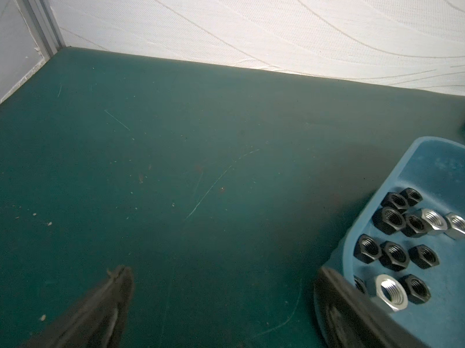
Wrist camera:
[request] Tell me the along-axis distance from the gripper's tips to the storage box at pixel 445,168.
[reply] Approx. 0.125m.
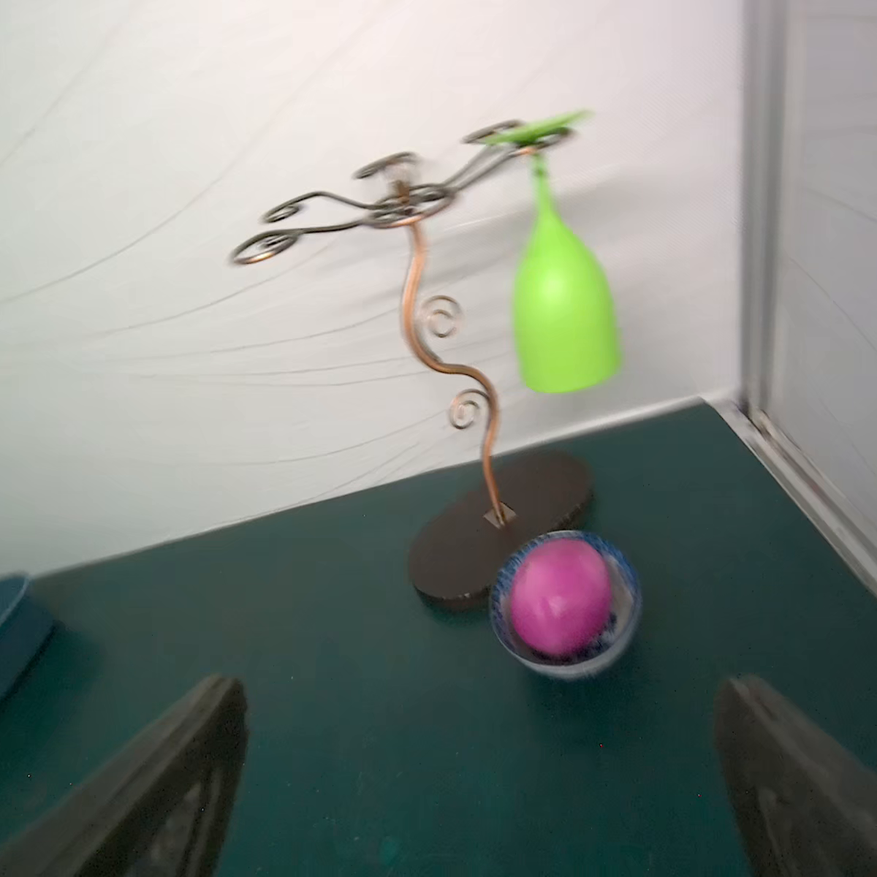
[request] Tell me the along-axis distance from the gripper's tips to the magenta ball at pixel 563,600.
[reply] Approx. 0.209m.
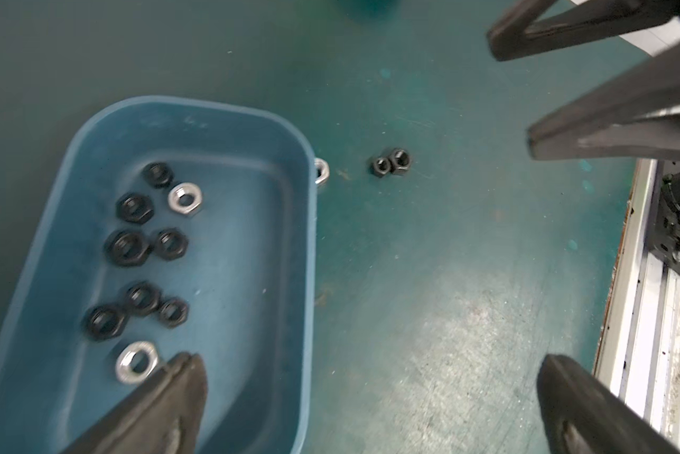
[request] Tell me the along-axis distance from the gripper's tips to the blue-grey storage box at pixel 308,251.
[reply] Approx. 0.137m.
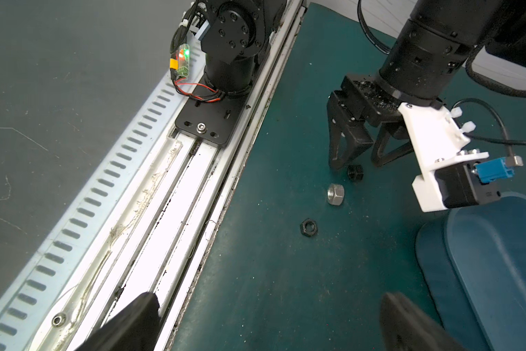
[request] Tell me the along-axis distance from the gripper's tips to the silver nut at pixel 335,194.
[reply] Approx. 0.199m.
